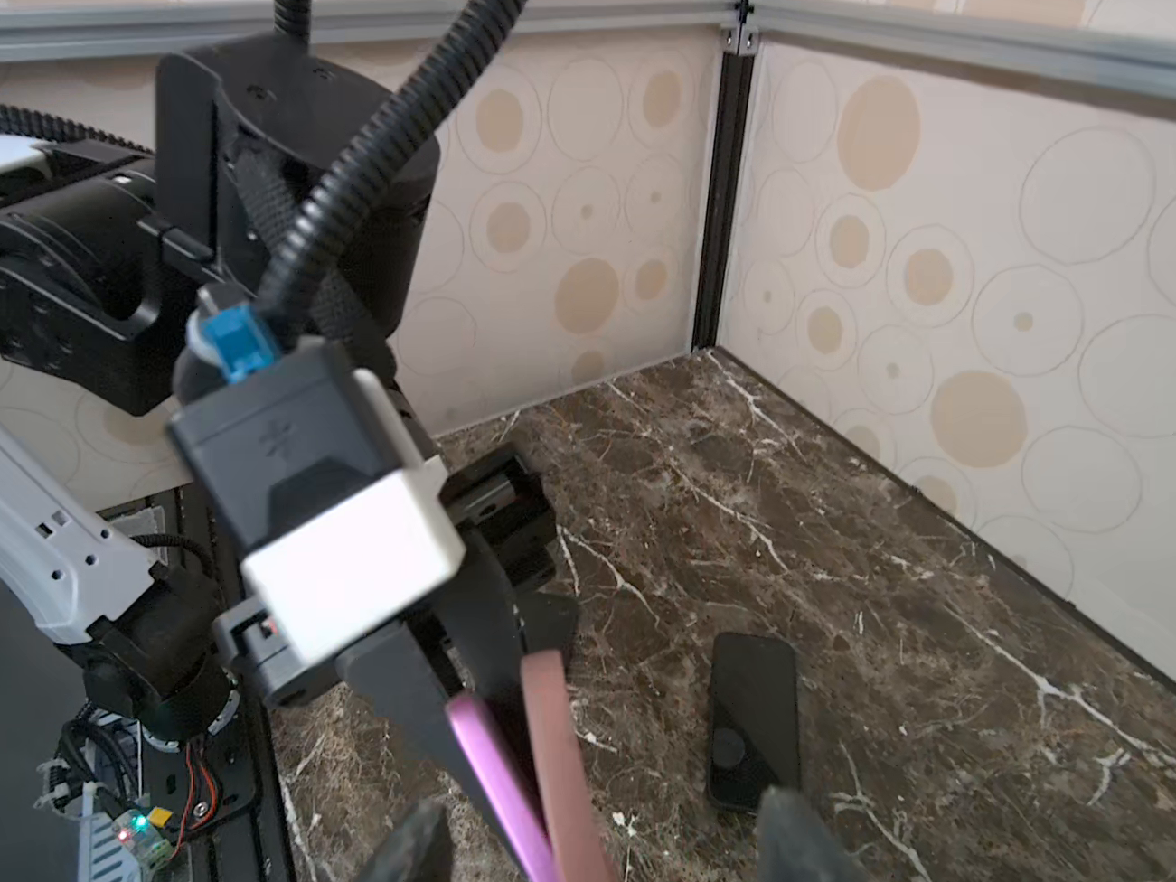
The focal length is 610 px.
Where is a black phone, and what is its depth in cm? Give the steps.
Pixel: (753, 679)
Opposite edges: (752, 812), (758, 636)
Span in the image = √((758 − 752)² + (812 − 636)²) = 176 px
Actual span ≈ 14.6 cm
Distance = focal length × actual span / span in the image = 610 × 14.6 / 176 = 50.6 cm
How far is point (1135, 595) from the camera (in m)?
0.594
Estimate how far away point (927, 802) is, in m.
0.474
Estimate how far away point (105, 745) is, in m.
0.486
